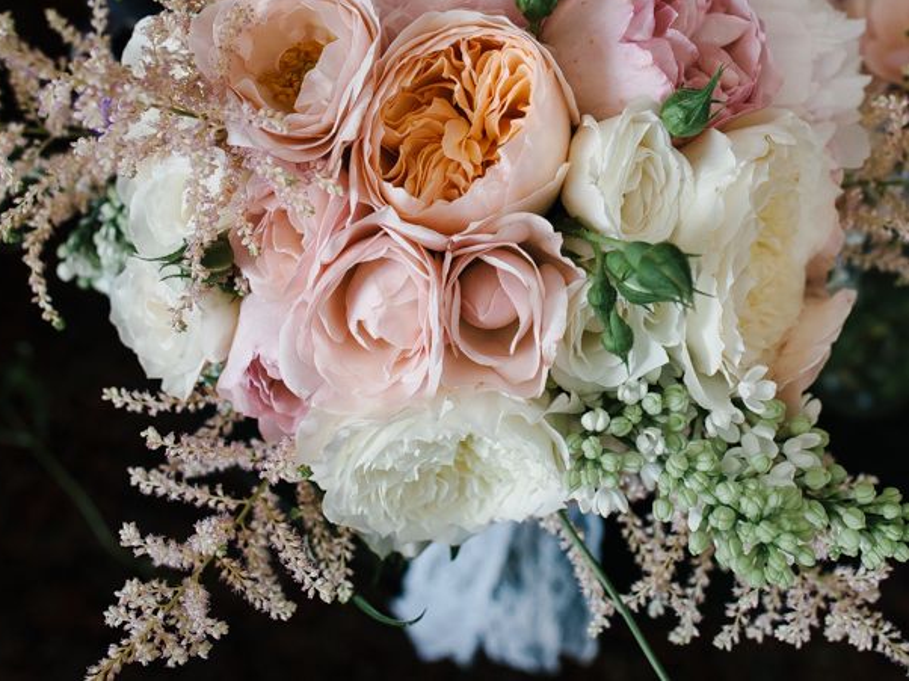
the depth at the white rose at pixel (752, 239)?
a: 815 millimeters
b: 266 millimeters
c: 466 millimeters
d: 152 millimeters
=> c
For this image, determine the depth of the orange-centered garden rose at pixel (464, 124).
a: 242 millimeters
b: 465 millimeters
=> b
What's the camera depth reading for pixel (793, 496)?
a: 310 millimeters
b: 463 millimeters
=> b
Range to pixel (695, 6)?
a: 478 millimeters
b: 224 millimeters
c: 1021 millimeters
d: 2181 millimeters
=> a
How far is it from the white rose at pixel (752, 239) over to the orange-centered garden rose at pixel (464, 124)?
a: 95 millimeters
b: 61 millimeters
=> a
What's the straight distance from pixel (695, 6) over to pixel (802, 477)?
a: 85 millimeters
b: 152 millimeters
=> b
